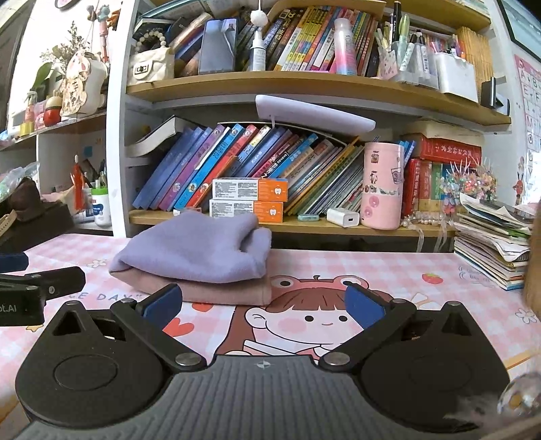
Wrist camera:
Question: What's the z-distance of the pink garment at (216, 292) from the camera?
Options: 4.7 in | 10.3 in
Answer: 10.3 in

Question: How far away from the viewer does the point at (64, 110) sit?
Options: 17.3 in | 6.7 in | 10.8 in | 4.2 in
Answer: 17.3 in

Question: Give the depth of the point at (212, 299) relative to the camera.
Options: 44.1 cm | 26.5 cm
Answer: 26.5 cm

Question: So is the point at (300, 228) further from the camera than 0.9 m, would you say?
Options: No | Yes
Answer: No

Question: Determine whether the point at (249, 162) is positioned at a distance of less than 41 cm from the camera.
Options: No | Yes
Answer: No

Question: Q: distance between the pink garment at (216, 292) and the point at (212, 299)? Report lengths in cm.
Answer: 0.9 cm.

